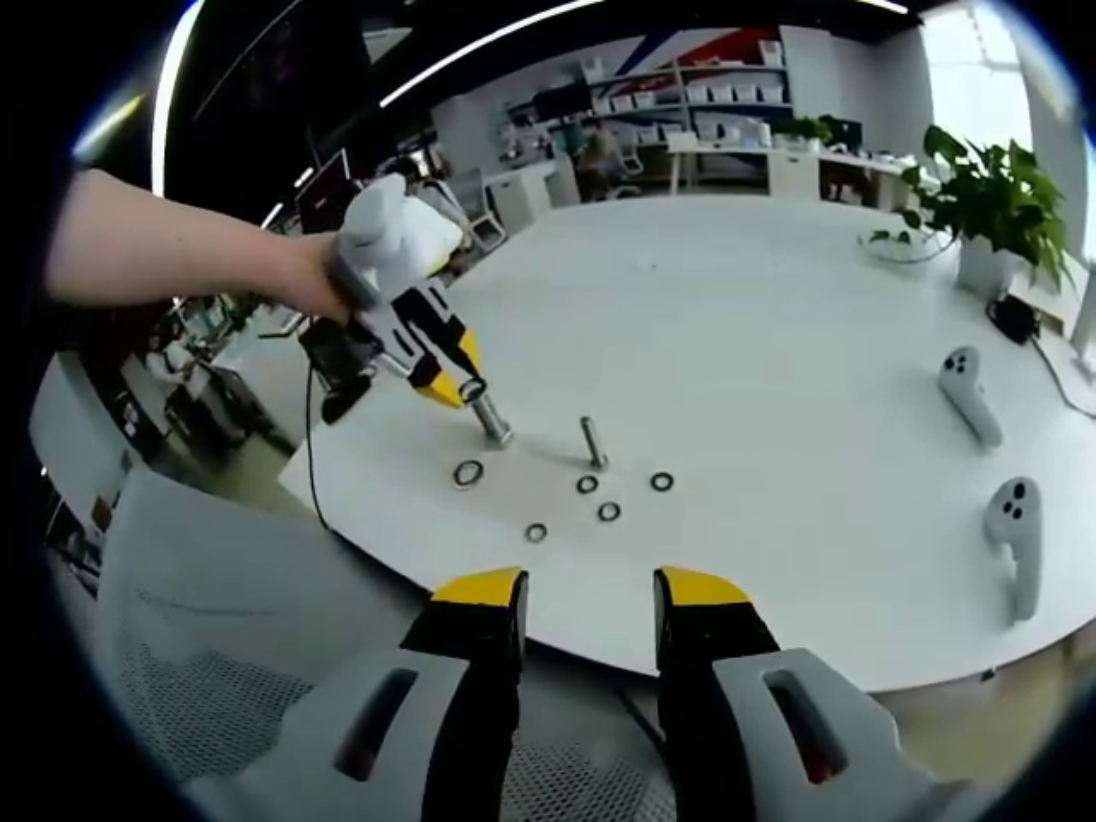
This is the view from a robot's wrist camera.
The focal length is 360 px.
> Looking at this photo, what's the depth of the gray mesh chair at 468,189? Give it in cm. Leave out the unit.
201.0
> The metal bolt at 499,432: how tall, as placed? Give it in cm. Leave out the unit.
6.0
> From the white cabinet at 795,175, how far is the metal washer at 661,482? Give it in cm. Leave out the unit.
277.0
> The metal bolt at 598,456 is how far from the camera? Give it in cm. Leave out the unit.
30.8
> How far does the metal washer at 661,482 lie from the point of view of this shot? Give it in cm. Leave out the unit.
29.3
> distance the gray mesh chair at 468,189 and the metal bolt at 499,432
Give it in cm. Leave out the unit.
232.7
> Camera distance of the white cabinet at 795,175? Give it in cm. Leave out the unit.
182.6
